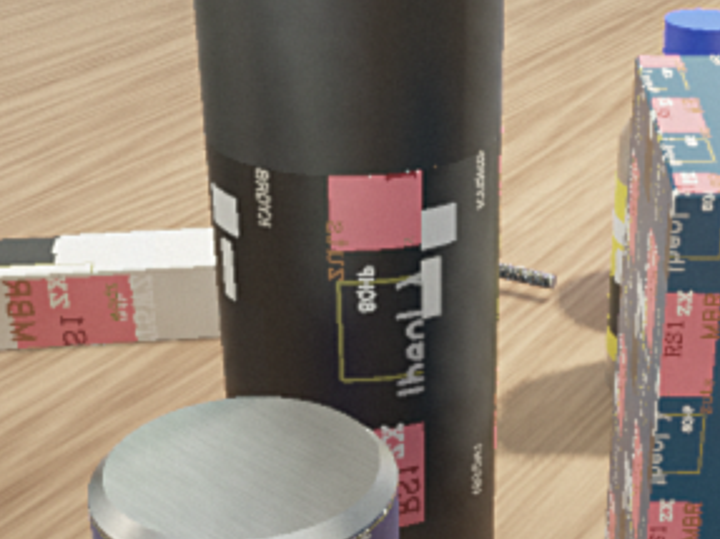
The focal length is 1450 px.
At what distance from the camera does the spot at pixel (613, 141) appear?
Answer:
It's roughly 35.1 inches from the lens.
Camera distance of the spot at pixel (565, 51)?
Answer:
Looks like 42.4 inches.
I want to know how far the spot at pixel (565, 51) is from the spot at pixel (189, 455).
Answer:
Looks like 30.6 inches.
Kindly provide the distance between the spot at pixel (613, 141) and the spot at pixel (362, 88).
Answer:
It's about 20.8 inches.
How far away does the spot at pixel (663, 86) sit from the point where this was shot?
Answer:
I'd estimate 13.9 inches.
How far from the camera would you say the spot at pixel (189, 455) is?
Answer:
13.9 inches or so.
Depth comparison between the spot at pixel (89, 319) and the spot at pixel (362, 88): which is farther?
Answer:
Farther: the spot at pixel (89, 319)
dist the spot at pixel (663, 86) to the spot at pixel (164, 319)?
Answer:
It comes to 13.6 inches.
